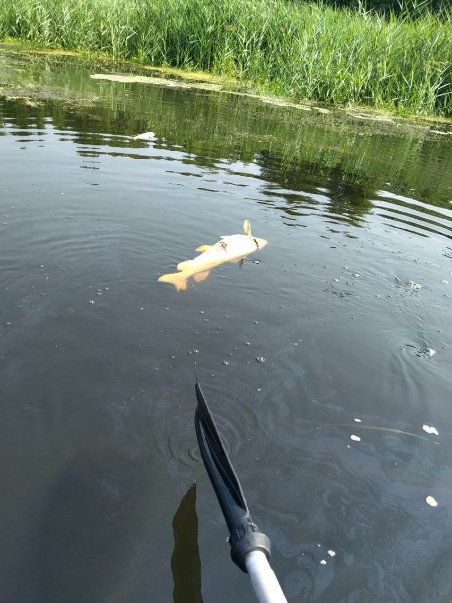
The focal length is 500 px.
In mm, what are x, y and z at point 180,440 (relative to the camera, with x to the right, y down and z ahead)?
(-235, 711, 2557)

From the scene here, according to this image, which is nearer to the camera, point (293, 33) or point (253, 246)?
point (253, 246)

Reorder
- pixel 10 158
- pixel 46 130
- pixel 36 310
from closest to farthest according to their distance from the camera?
pixel 36 310 < pixel 10 158 < pixel 46 130

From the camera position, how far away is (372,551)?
219cm

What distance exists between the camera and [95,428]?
2.59m

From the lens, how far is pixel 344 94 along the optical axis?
12531 millimetres

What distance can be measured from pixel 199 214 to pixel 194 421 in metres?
3.41

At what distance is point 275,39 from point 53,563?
13.7 m

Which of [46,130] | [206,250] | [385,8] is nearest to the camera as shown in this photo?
[206,250]

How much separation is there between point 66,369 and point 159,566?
1352 mm

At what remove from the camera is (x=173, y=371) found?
3064 millimetres

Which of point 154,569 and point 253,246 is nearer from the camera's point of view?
point 154,569

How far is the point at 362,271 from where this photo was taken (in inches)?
185

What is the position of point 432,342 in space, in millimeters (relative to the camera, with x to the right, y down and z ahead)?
(1566, 312, 3777)

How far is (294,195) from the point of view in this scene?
6453 millimetres

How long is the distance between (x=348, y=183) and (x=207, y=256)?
12.6ft

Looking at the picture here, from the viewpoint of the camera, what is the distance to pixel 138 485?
2311mm

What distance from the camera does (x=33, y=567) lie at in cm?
192

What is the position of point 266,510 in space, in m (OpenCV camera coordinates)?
(0.18, 0.96, 2.29)

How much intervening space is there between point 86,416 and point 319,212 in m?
4.17

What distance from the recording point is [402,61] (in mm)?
12133

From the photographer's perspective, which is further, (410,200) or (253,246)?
(410,200)

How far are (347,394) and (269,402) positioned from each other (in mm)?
534
